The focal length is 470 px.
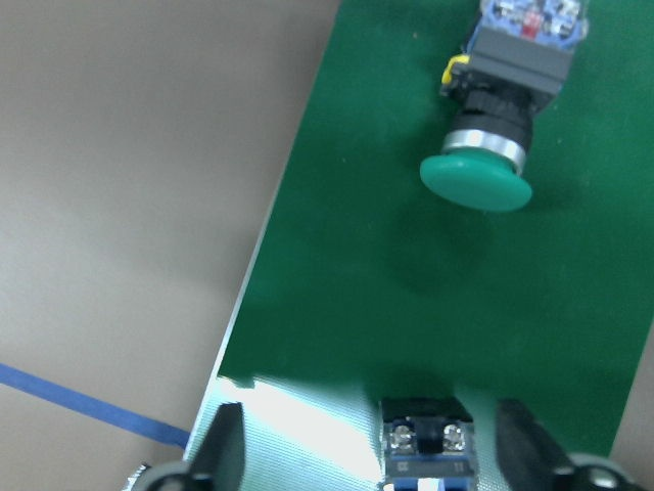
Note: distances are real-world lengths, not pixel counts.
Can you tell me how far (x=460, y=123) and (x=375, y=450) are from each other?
0.400 ft

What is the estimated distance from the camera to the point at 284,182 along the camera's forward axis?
0.181 metres

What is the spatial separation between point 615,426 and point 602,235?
0.069 metres

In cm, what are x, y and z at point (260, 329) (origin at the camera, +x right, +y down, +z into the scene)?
(-2.6, 3.1, 18.0)

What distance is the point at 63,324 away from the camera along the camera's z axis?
10.09 inches

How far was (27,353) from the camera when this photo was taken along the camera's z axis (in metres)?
0.257

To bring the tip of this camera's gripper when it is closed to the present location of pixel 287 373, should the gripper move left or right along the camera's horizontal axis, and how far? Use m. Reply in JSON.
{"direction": "left", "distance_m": 0.028}

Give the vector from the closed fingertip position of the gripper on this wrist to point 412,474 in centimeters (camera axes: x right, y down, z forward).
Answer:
(1.5, 1.9, 0.0)

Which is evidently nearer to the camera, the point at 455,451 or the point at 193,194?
the point at 455,451

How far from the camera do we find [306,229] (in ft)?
0.591

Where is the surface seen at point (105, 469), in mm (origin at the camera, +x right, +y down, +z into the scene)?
(-119, 118, 252)

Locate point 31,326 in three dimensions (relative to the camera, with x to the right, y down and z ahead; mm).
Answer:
(-162, 43, 257)

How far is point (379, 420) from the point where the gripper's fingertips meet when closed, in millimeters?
18

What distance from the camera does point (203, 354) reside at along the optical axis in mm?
253

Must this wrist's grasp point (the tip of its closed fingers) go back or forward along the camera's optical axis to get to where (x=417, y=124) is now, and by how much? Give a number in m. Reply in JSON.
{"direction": "forward", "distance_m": 0.019}

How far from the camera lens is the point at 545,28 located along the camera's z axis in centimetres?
15.9

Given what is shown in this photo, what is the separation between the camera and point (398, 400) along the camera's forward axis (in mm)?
175

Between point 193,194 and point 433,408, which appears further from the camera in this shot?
point 193,194

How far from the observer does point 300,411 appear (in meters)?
0.178

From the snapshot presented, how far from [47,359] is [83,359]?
0.020m

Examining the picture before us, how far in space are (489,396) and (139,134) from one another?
217 mm

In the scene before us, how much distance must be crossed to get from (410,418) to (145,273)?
0.531ft

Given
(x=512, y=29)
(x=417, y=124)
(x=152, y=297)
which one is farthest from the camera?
(x=152, y=297)

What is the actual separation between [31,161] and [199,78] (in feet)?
0.341

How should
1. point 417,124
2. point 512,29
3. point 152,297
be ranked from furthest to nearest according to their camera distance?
point 152,297, point 417,124, point 512,29

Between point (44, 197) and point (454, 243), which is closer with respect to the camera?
point (454, 243)

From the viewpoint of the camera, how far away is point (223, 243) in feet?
0.836
